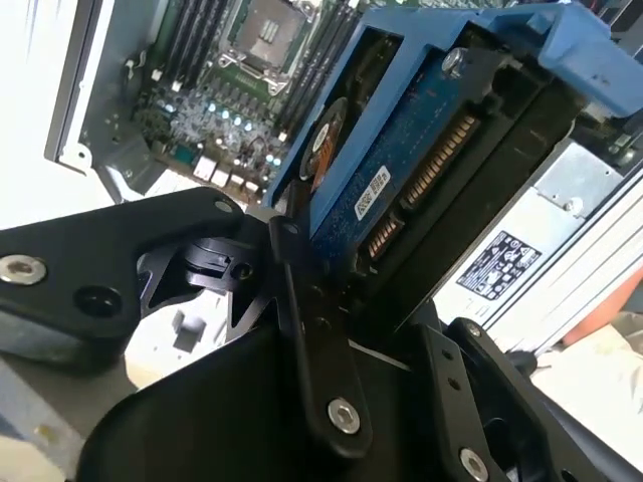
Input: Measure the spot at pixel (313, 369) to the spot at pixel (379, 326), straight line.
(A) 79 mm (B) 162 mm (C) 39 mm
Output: (C) 39 mm
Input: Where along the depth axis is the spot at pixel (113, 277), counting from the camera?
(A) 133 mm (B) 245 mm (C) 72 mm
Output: (C) 72 mm
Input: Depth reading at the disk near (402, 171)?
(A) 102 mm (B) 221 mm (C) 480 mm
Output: (A) 102 mm
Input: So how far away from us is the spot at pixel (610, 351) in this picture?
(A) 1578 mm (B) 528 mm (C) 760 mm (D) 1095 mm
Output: (C) 760 mm
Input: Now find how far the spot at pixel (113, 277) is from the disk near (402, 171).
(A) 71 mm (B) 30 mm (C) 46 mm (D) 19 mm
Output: (A) 71 mm
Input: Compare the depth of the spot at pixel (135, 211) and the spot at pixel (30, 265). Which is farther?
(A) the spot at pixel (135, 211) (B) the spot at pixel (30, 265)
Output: (A) the spot at pixel (135, 211)
